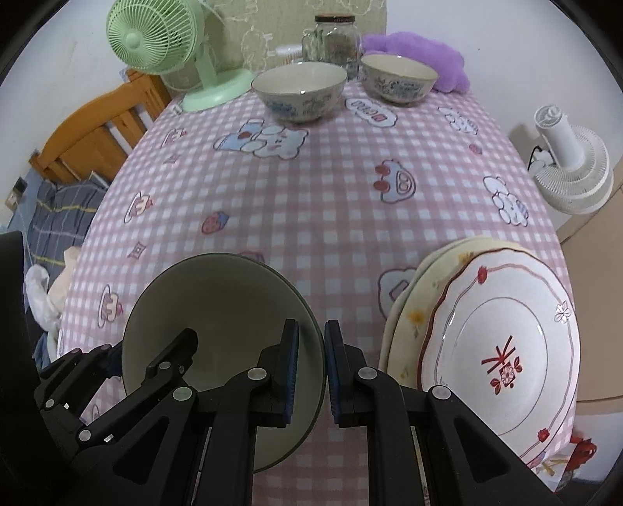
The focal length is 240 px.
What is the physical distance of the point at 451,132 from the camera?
0.27 meters

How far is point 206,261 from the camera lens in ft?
0.45

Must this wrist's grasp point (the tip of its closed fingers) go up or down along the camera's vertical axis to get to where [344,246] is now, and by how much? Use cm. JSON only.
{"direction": "up", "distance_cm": 5.4}

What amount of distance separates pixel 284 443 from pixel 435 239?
0.681ft

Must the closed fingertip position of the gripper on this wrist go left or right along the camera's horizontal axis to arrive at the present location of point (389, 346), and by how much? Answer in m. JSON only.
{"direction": "right", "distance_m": 0.049}

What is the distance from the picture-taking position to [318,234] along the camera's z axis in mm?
220

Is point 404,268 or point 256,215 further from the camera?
point 256,215

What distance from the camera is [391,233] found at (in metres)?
0.21

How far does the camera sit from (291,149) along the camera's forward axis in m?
0.27

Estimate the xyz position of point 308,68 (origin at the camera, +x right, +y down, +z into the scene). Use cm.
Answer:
(-0.2, -29.3, 26.6)

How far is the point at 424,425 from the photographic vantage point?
0.201ft

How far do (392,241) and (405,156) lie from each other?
5.01 inches

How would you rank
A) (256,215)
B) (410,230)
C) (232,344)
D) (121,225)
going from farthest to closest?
(121,225), (256,215), (410,230), (232,344)

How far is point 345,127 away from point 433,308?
26.1cm

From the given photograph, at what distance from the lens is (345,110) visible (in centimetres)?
30.4

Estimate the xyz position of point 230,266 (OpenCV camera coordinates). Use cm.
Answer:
(-4.7, 0.0, 13.6)

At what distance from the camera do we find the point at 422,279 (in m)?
0.15

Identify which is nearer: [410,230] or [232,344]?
[232,344]

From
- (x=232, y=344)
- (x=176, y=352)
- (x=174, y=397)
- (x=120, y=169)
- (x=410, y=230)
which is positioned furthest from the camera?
(x=120, y=169)

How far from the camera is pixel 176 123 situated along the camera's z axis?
352 mm

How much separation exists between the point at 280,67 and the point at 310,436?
0.44m

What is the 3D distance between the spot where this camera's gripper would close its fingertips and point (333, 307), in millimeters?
65

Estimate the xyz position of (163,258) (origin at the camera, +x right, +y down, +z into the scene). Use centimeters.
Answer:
(-15.9, -0.9, 22.8)

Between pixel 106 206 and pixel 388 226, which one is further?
pixel 106 206

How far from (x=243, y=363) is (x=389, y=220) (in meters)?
0.18

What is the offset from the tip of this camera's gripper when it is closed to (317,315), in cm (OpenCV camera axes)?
(0.5, 0.2, 6.2)

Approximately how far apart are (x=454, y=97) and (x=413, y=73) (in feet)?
0.40
